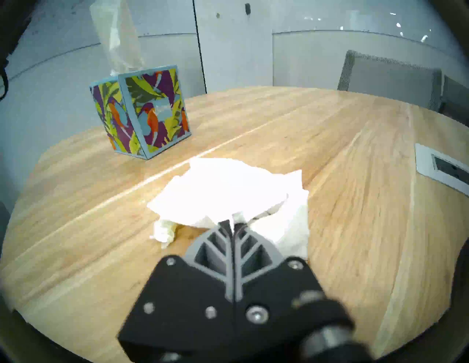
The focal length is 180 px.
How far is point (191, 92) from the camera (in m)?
2.073
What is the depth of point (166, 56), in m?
1.718
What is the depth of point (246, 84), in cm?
226.1
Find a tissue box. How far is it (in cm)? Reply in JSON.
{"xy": [140, 107], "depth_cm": 24.7}
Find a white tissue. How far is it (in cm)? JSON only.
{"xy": [220, 189], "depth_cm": 14.6}
